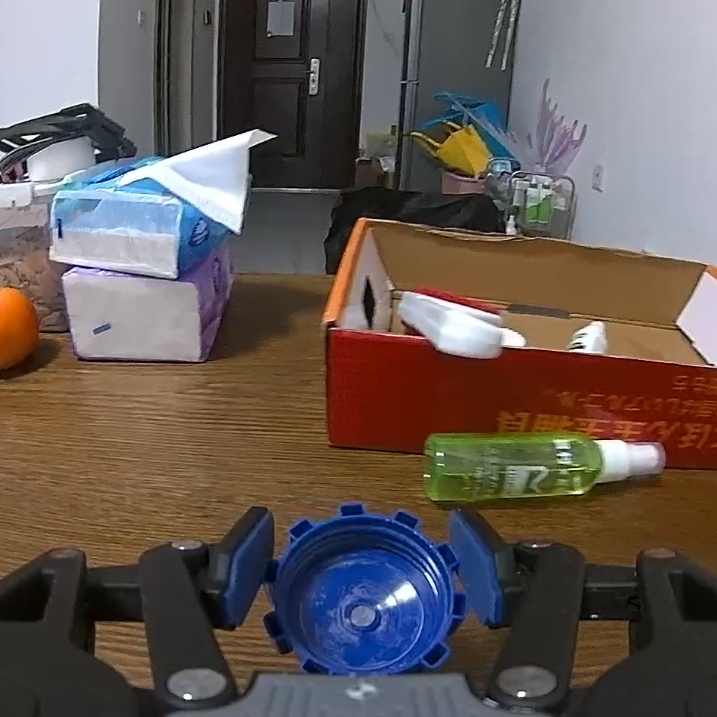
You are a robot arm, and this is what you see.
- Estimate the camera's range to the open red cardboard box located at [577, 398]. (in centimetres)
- 27.3 centimetres
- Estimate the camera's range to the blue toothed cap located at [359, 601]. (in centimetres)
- 14.3 centimetres
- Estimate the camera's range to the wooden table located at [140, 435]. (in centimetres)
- 30.1 centimetres
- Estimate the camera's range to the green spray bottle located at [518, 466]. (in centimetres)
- 25.5 centimetres
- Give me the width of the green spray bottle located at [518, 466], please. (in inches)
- 1.2 inches
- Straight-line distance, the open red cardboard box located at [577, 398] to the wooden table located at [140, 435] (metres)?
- 0.238 metres
